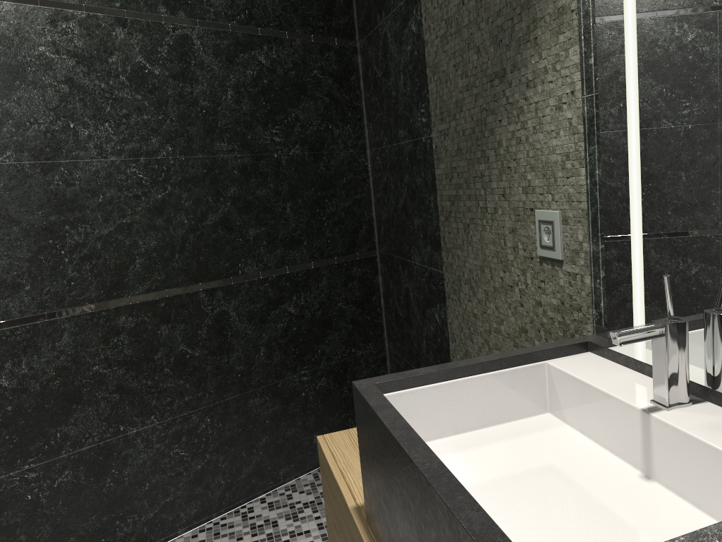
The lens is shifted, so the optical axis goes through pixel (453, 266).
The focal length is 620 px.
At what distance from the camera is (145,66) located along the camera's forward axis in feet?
8.19

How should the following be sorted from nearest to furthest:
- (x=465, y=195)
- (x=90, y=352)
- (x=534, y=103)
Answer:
(x=534, y=103) → (x=465, y=195) → (x=90, y=352)

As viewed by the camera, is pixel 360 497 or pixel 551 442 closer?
pixel 551 442

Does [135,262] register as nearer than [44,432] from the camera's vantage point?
No

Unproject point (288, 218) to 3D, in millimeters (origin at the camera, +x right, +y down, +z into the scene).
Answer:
(-811, -235, 3023)

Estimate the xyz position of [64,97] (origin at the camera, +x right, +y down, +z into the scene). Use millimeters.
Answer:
(-1443, -625, 2287)

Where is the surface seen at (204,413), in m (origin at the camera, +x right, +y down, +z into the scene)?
(-1.11, 0.66, 2.75)

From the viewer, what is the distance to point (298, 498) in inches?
116

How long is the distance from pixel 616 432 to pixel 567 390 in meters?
0.18

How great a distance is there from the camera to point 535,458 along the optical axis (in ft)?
4.07

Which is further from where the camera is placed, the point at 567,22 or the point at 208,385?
the point at 208,385

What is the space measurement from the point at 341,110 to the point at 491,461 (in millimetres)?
2427

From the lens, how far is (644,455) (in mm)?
1136

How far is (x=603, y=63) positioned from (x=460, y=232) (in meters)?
1.07

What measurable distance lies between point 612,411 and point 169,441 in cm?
214

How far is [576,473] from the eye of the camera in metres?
1.17

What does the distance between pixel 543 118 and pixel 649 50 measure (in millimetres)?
489

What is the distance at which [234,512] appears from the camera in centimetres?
286

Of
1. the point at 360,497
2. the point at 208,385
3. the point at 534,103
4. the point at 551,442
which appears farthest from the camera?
the point at 208,385

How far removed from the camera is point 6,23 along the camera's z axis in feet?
7.04

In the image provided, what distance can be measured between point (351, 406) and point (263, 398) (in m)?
0.56

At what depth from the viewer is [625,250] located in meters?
1.31

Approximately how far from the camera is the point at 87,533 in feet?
7.91
